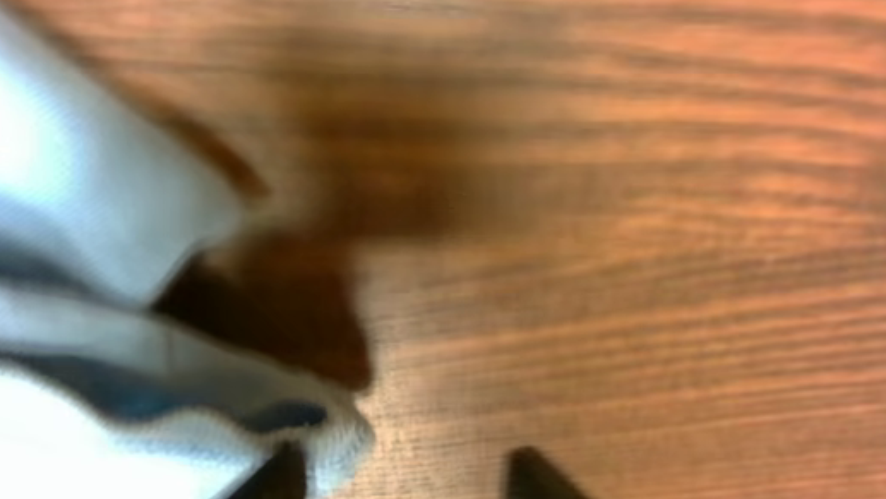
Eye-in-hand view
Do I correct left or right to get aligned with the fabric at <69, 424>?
left
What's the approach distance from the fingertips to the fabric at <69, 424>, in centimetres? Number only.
1.2
